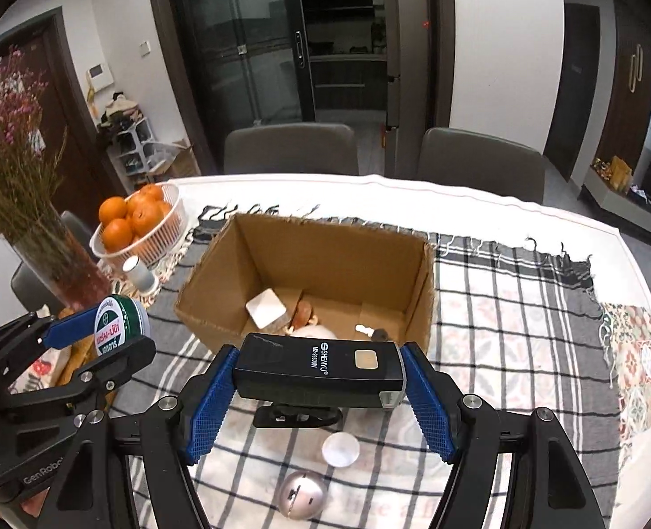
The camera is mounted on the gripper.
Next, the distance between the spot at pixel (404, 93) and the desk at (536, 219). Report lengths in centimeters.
Looks like 117.0 centimeters.
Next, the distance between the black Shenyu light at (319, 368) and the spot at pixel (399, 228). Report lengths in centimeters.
Looks like 42.8 centimeters.
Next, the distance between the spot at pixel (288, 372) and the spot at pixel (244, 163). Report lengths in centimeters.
Looks like 70.6 centimeters.
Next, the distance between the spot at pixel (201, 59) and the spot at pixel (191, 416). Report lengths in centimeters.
Looks like 183.8 centimeters.
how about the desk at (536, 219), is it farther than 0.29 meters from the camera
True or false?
true
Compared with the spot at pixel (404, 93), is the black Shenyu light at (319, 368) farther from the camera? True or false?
false
